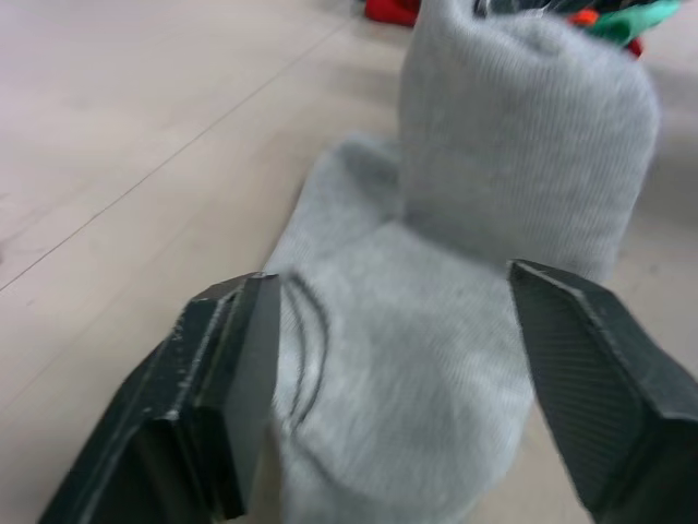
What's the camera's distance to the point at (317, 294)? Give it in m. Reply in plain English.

From the viewpoint of this photo, the point at (317, 294) is 0.147m away.

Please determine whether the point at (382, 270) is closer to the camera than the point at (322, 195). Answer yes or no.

Yes

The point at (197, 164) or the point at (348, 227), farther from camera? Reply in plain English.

Looking at the point at (197, 164) and the point at (348, 227), the one further back is the point at (197, 164).

